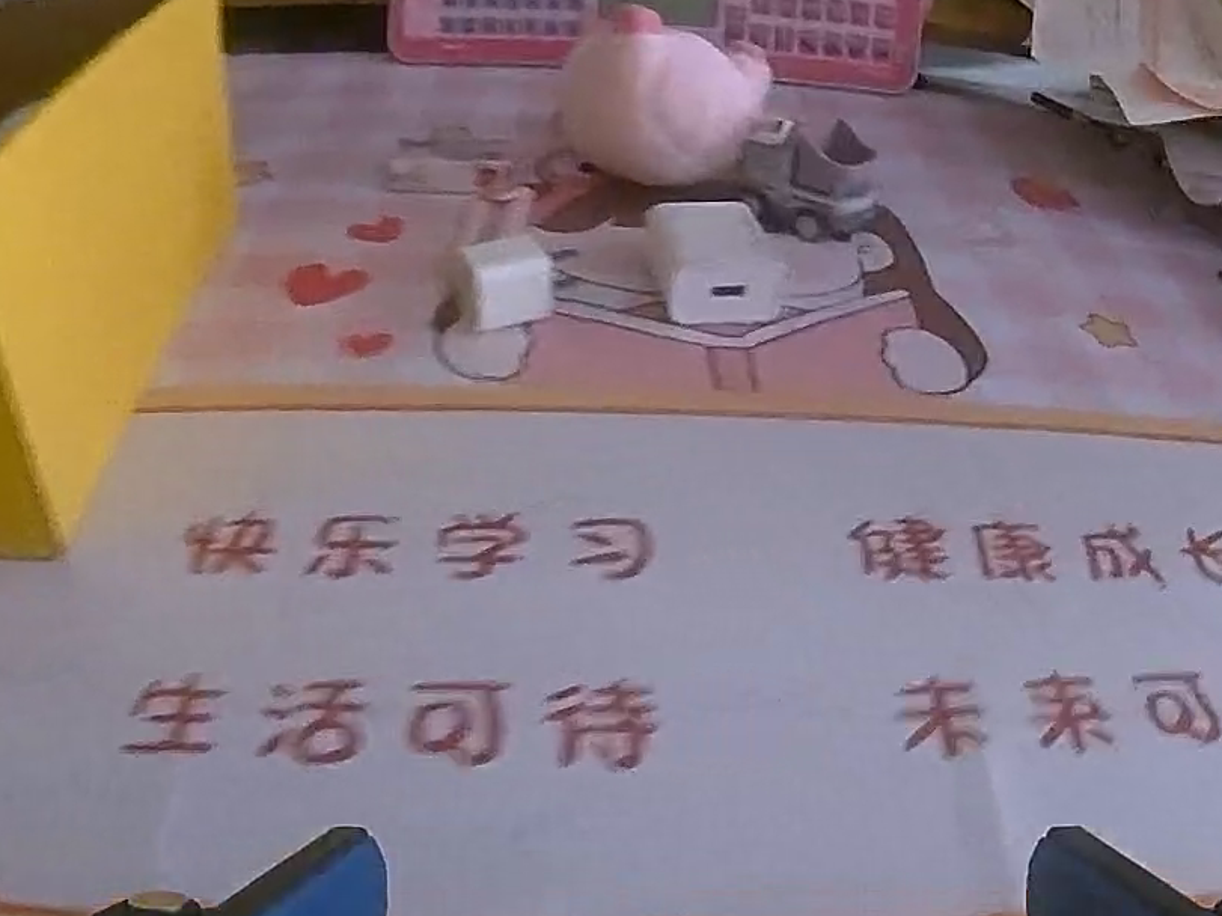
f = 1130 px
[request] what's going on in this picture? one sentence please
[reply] a gripper with blue and black jaws is over a desk covered by a cartoon-print mat with red chinese writing, with a few small items sitting toward the back and a yellow object on the left.
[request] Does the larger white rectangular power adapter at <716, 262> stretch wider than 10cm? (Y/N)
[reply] N
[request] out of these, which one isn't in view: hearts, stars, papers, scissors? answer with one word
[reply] scissors
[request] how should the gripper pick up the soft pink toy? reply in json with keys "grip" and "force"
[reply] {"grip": "close the jaws around the sides of its round body", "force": "gentle, since it's soft and squishy"}
